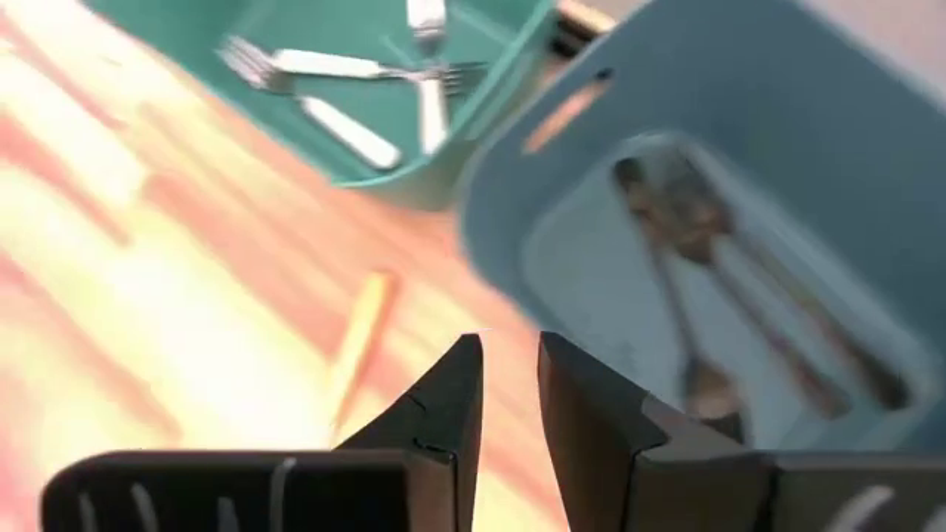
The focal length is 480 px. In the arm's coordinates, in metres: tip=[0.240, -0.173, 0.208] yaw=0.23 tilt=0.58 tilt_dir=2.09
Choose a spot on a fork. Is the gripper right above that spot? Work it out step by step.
Fork: at (247, 61)
Where the gripper would land: (547, 360)
Error right in the image ≈ -0.228 m
Error up in the image ≈ 0.230 m
Image right, in the arm's axes = (cos(yaw), sin(yaw)) = (cos(0.23), sin(0.23)) = (0.974, 0.228)
Image up, in the arm's axes = (-sin(yaw), cos(yaw)) = (-0.228, 0.974)
Move = error right * image right + error up * image up = -0.228 * (0.974, 0.228) + 0.230 * (-0.228, 0.974) = (-0.275, 0.172) m
Target = tip + move = (0.240, -0.173) + (-0.275, 0.172) = (-0.035, -0.001) m
Distance to move = sqrt((-0.275)^2 + 0.172^2) = 0.324 m
Lined up (within 0.02 m)? 0.324 >= 0.02, so no
